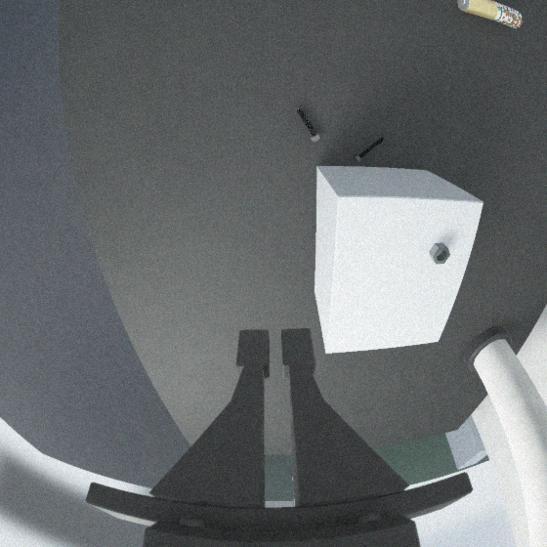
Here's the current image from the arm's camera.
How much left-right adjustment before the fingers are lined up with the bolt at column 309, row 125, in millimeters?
right 31 millimeters

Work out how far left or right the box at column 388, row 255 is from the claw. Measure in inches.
right 3.0 inches

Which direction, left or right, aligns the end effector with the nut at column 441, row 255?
right

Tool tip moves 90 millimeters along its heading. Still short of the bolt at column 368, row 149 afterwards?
yep

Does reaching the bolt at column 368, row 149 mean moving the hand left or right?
right

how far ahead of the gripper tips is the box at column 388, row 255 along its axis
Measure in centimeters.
8.1 centimeters

